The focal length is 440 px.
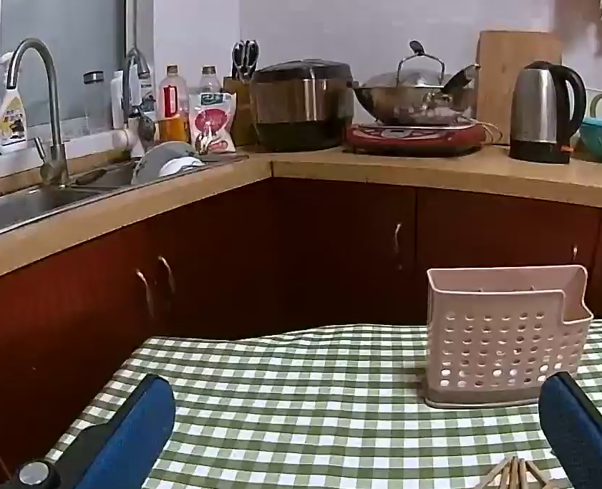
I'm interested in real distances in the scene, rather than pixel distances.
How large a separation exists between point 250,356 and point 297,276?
1.686 feet

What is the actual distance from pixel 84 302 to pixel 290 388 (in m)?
0.37

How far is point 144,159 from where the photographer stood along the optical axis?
979mm

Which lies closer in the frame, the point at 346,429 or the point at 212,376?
the point at 346,429

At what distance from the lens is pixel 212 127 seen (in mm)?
1217

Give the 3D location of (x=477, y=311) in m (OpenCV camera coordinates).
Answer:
(0.171, 0.065, 0.402)

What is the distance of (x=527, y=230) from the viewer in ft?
2.43

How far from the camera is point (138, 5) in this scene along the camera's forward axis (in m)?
1.31

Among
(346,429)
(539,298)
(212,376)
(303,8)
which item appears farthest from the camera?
(303,8)

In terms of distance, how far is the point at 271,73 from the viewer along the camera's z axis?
1.07 m

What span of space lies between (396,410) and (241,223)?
1.997 feet

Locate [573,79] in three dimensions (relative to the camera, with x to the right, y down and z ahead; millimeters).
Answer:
(562, -358, 755)

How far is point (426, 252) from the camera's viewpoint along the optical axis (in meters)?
0.87

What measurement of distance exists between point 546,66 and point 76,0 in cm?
144.3

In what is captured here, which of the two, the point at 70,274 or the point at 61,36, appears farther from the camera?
the point at 61,36

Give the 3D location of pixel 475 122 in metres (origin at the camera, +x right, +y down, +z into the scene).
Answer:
(0.457, -0.328, 1.078)

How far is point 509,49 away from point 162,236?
3.492 ft

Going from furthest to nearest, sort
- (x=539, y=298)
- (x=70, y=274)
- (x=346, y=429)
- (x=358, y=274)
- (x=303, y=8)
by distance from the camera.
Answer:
(x=303, y=8) > (x=358, y=274) > (x=70, y=274) > (x=346, y=429) > (x=539, y=298)

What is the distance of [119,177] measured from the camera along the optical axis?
1.01 m

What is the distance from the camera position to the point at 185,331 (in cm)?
84.7

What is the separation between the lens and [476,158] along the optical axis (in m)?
0.91

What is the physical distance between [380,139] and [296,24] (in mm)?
804

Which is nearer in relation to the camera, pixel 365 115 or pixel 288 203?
pixel 288 203
